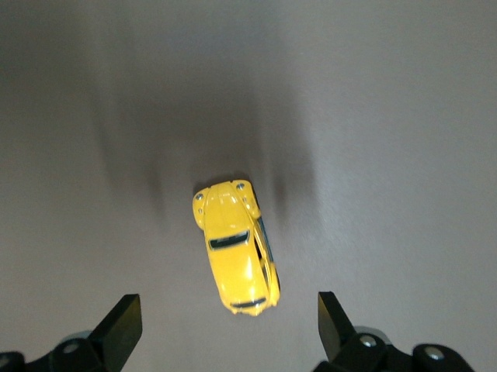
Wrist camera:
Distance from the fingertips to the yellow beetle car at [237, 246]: 1.5 inches.
